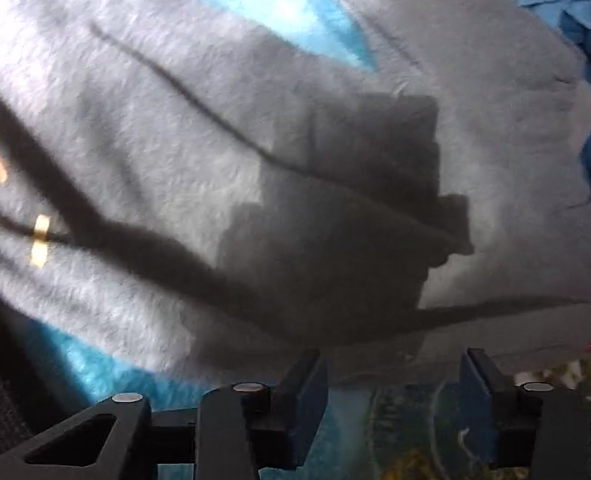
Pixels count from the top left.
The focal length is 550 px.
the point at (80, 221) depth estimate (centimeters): 19.2
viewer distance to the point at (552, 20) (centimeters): 52.2
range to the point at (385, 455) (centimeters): 25.6
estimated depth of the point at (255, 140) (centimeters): 25.6
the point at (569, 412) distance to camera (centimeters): 8.5
